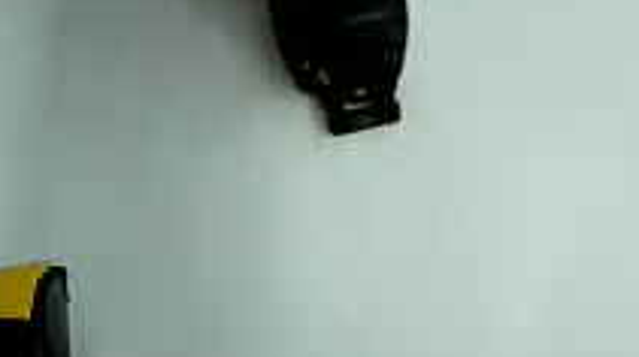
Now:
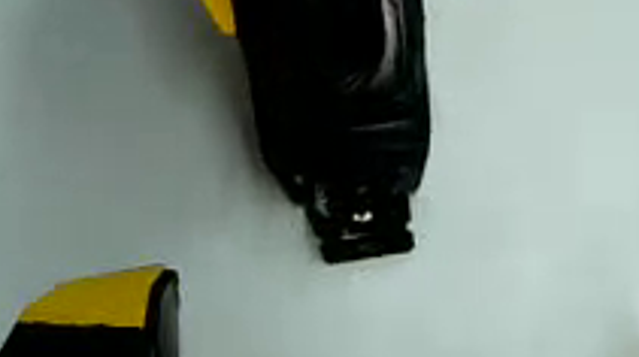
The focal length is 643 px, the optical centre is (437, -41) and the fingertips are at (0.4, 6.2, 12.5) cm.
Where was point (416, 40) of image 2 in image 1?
out of view
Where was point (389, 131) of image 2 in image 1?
[373, 20]
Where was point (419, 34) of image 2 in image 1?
out of view
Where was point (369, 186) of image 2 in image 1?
[360, 69]
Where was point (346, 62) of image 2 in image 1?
out of view
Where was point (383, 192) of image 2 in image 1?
[371, 70]
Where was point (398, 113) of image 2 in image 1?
[380, 4]
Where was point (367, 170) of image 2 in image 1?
[358, 57]
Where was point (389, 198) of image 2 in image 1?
[377, 72]
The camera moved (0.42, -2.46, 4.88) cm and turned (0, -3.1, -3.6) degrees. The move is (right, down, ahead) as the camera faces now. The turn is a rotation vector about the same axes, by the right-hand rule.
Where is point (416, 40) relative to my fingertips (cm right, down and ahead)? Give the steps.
Same point in image 1: out of view, so can't triangulate
Depth by eye ≈ 14.8 cm
Right of the camera = (x − centre x) × depth ÷ focal length = (416 − 437) × 14.8 ÷ 643 = -0.5 cm
Down from the camera = (y − centre y) × depth ÷ focal length = (40 − (-41)) × 14.8 ÷ 643 = 1.9 cm
Offset = (right, down, depth) − fingertips = (-0.5, 1.9, 14.8) − (0.4, 6.2, 12.5) = (-0.9, -4.3, 2.3) cm
Between the fingers? no
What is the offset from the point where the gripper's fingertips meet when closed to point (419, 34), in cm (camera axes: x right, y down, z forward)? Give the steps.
Same point in image 1: out of view, so can't triangulate
Depth by eye ≈ 14.9 cm
Right of the camera = (x − centre x) × depth ÷ focal length = (419 − 437) × 14.9 ÷ 643 = -0.4 cm
Down from the camera = (y − centre y) × depth ÷ focal length = (34 − (-41)) × 14.9 ÷ 643 = 1.7 cm
Offset = (right, down, depth) − fingertips = (-0.4, 1.7, 14.9) − (0.4, 6.2, 12.5) = (-0.8, -4.5, 2.4) cm
Between the fingers? no
